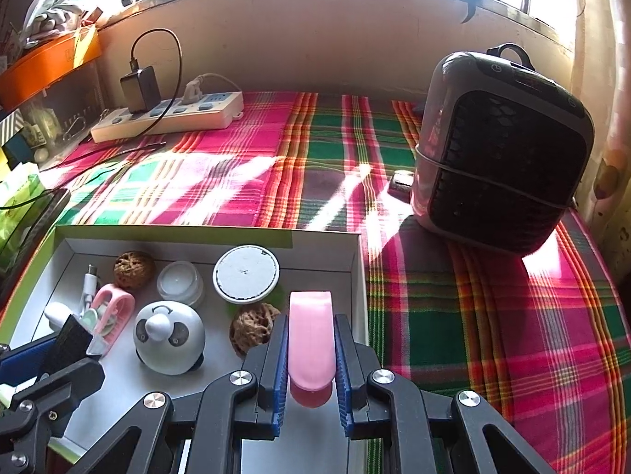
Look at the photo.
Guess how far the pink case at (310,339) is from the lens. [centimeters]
Around 10.1 centimeters.
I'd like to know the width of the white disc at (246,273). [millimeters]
Around 33 millimeters.
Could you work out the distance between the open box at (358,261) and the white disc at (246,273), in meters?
Around 0.057 meters.
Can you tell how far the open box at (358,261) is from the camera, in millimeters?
Around 144 millimeters.
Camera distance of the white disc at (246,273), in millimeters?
Around 136 millimeters.
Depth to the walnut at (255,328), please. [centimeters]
Around 12.3 centimeters.
